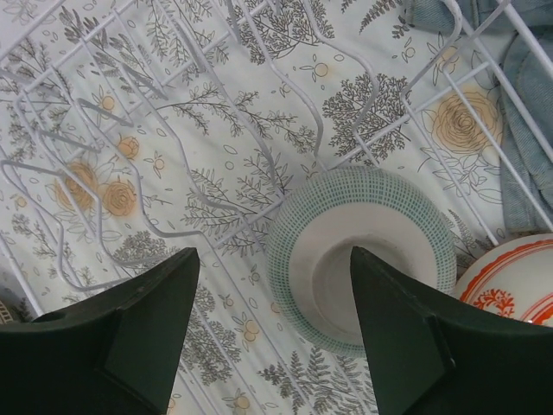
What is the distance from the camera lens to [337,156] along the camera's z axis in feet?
0.752

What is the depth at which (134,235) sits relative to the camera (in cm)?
26.3

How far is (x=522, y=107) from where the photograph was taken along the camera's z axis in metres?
0.187

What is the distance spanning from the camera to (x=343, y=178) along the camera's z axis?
0.161m

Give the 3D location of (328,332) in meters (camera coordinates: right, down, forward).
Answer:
(0.024, 0.057, 0.159)

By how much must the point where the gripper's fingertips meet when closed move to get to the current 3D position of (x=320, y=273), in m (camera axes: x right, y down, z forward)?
(0.021, 0.009, 0.002)

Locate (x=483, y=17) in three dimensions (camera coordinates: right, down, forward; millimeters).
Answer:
(117, -109, 189)

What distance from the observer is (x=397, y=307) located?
3.64 inches

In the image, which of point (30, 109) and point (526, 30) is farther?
point (30, 109)

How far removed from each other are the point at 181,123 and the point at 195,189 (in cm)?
5.1

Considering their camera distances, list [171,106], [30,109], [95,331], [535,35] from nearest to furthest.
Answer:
[95,331], [535,35], [171,106], [30,109]

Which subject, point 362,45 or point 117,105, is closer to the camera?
point 362,45

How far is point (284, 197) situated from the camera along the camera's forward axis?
9.37 inches

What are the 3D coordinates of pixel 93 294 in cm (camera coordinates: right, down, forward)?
(-14.8, 6.7, 27.2)

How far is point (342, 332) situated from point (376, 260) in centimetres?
4.8

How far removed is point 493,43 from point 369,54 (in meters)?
0.073

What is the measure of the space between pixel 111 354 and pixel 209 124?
19.6 cm

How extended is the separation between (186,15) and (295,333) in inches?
9.52

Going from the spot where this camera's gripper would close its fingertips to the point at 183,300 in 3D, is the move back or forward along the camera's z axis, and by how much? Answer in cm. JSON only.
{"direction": "back", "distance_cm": 2.2}

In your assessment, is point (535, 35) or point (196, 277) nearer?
point (196, 277)

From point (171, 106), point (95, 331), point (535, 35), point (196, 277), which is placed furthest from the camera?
point (171, 106)

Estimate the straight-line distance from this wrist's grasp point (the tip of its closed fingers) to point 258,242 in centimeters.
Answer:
9.4

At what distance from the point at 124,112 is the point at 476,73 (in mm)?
245

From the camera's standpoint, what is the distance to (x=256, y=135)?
236 millimetres

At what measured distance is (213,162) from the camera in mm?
246

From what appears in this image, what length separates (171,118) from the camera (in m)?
0.251

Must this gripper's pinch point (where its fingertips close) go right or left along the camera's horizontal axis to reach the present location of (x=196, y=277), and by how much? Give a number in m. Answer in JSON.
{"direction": "left", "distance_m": 0.034}
